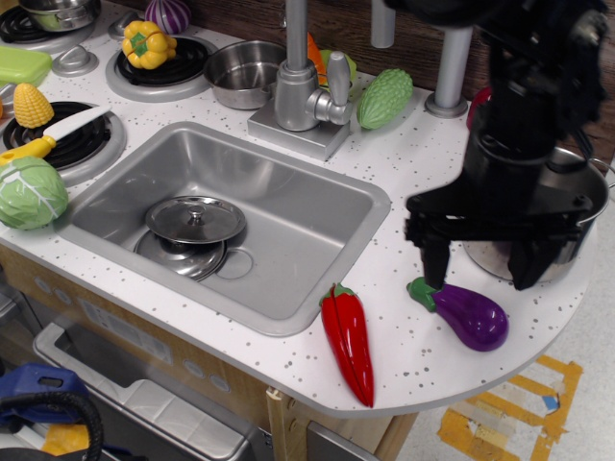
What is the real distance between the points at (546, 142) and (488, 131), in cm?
2.8
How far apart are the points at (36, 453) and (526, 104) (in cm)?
27.4
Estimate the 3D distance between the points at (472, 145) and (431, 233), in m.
0.055
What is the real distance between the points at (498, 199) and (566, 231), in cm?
5.1
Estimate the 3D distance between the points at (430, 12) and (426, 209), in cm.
15.0
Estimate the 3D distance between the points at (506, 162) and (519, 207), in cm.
4.1
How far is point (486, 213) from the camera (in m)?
0.322
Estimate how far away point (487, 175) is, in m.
0.303
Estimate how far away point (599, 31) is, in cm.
24.2
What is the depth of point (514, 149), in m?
0.287
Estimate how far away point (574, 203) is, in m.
0.328
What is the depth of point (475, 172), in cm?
32.4
